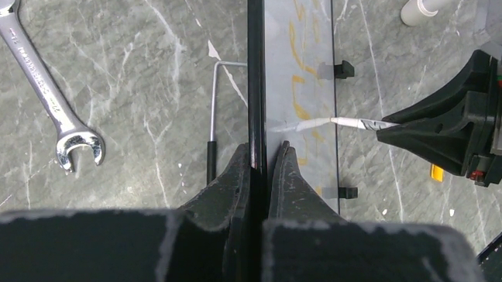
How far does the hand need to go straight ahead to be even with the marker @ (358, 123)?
about 12.0 centimeters
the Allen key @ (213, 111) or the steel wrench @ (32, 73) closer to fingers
the Allen key
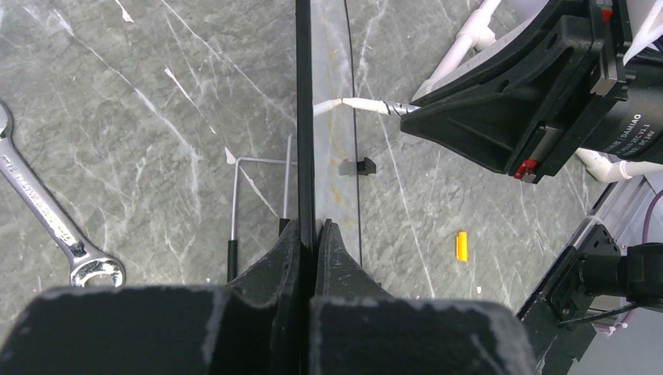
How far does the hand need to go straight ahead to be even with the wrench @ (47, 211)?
about 9.8 centimeters
